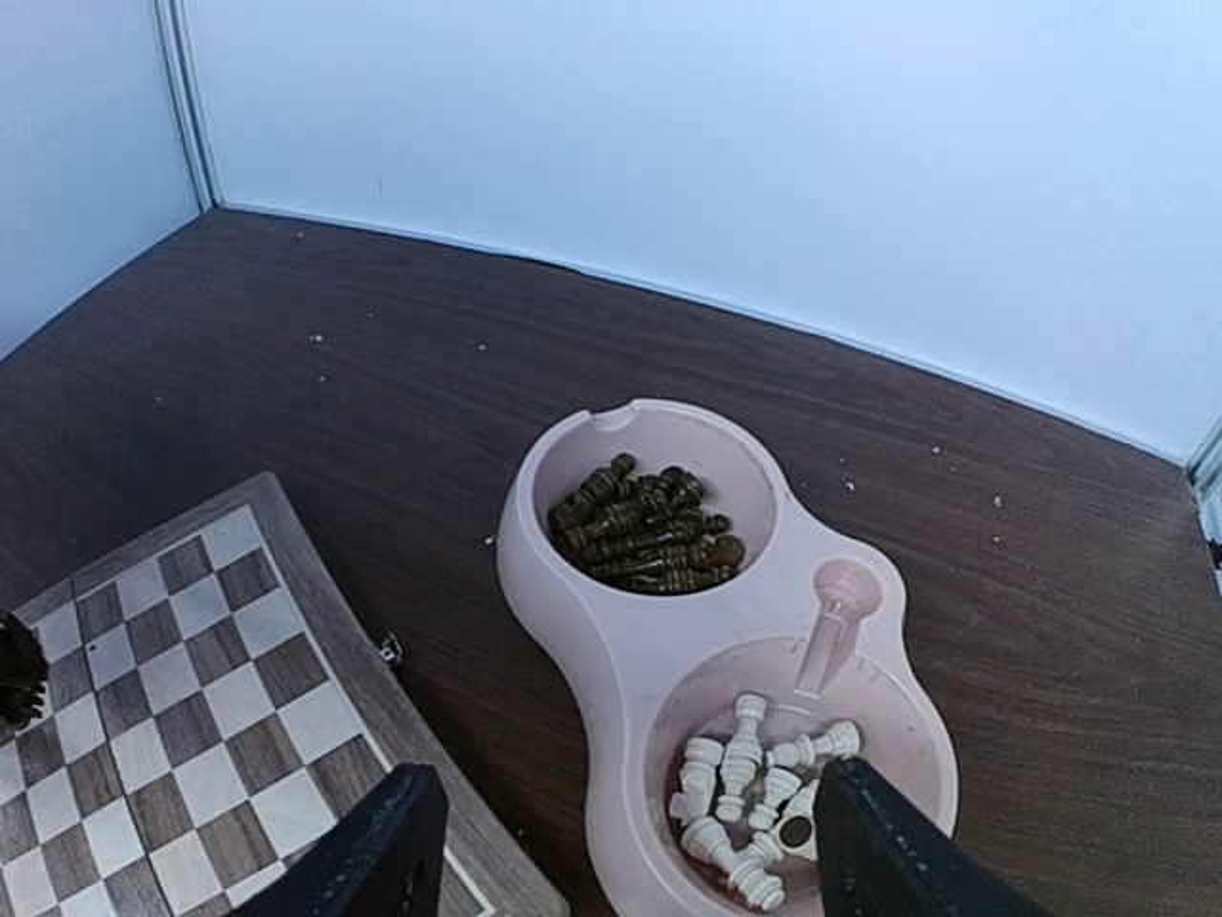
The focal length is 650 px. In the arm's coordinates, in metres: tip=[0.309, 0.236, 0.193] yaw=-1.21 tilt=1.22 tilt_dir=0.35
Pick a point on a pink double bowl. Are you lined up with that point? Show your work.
Pink double bowl: at (804, 631)
Spot straight below the gripper: (611, 913)
Error right in the image ≈ 0.081 m
Error up in the image ≈ 0.110 m
Image right, in the arm's axes = (cos(yaw), sin(yaw)) = (cos(-1.21), sin(-1.21)) = (0.353, -0.936)
Image up, in the arm's axes = (-sin(yaw), cos(yaw)) = (0.936, 0.353)
Move = error right × image right + error up × image up = 0.081 × (0.353, -0.936) + 0.110 × (0.936, 0.353) = (0.132, -0.037) m
Target = tip + move = (0.309, 0.236) + (0.132, -0.037) = (0.441, 0.199) m
Length of the move = √(0.132² + (-0.037)²) = 0.137 m
Lined up (within 0.02 m)? 0.137 ≥ 0.02, so no
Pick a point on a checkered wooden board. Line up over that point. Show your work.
Checkered wooden board: at (201, 746)
Spot straight below the gripper: (611, 913)
Error right in the image ≈ -0.183 m
Error up in the image ≈ 0.044 m
Image right, in the arm's axes = (cos(yaw), sin(yaw)) = (cos(-1.21), sin(-1.21)) = (0.353, -0.936)
Image up, in the arm's axes = (-sin(yaw), cos(yaw)) = (0.936, 0.353)
Move = error right × image right + error up × image up = -0.183 × (0.353, -0.936) + 0.044 × (0.936, 0.353) = (-0.023, 0.187) m
Target = tip + move = (0.309, 0.236) + (-0.023, 0.187) = (0.286, 0.423) m
Length of the move = √((-0.023)² + 0.187²) = 0.188 m
Lined up before moving (within 0.02 m)? 0.188 ≥ 0.02, so no
